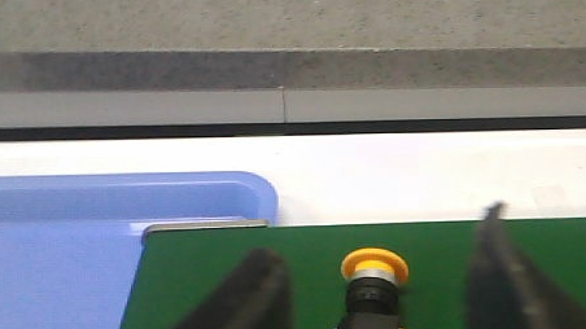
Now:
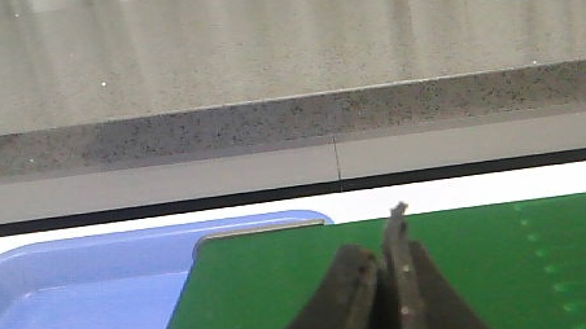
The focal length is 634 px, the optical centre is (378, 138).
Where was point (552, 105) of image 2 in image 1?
[498, 83]
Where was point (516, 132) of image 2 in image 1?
[460, 101]
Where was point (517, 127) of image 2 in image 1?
[461, 97]
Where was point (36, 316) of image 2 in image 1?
out of view
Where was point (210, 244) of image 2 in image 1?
[157, 234]
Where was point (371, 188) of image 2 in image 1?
[315, 135]
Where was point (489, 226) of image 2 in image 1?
[417, 250]
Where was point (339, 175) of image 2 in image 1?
[284, 119]
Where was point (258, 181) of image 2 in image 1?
[205, 118]
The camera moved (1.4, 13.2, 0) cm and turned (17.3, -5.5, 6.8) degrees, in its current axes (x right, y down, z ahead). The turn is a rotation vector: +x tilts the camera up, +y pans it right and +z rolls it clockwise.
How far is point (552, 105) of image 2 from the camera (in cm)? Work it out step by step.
Same point in image 1: (498, 83)
Lens distortion: small
Without the rotation = (498, 83) rotated by (-17.3, 5.5, -6.8) degrees = (569, 259)
Shift in y = 259 - 105 = 154 px
Pixels from centre = 259 - 138 = 121 px
Depth = (focal length * move down - pixels from centre * move ahead) / shift = (634 * 13.2 - 121 * 0) / 154 = (8368.8 - 0) / 154 = 8368.8 / 154 = 54.3 cm
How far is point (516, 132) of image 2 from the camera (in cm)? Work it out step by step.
Same point in image 1: (460, 101)
Lens distortion: small
Without the rotation = (460, 101) rotated by (-17.3, 5.5, -6.8) degrees = (533, 282)
Shift in y = 282 - 132 = 150 px
Pixels from centre = 282 - 138 = 144 px
Depth = (focal length * move down - pixels from centre * move ahead) / shift = (634 * 13.2 - 144 * 0) / 150 = (8368.8 - 0) / 150 = 8368.8 / 150 = 55.8 cm
